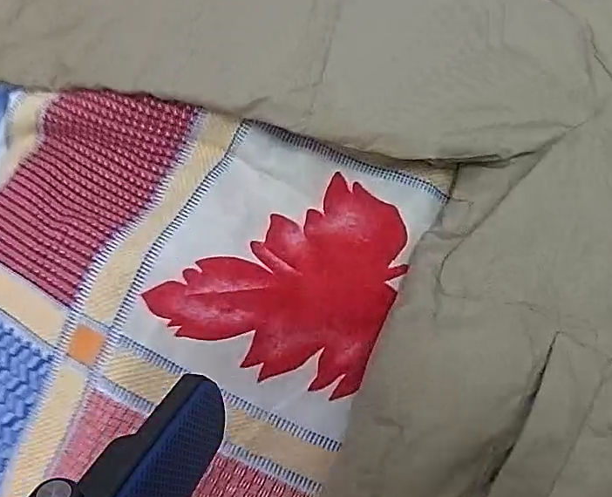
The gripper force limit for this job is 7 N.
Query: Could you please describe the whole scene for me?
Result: A patterned cloth with colourful checked squares lies partly covered by a wrinkled khaki fabric. One pale square of the cloth shows a large red leaf. A dark gripper finger reaches in from the bottom left.
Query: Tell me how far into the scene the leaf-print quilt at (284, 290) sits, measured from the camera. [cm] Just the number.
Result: 27.8
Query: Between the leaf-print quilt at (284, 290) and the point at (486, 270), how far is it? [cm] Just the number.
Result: 10.4
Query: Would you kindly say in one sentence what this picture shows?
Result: The picture shows a khaki fabric lying over a colourful patterned cloth with a red leaf design, with a dark gripper finger near the bottom.
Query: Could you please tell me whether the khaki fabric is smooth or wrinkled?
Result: Wrinkled
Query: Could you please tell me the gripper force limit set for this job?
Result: 7 N
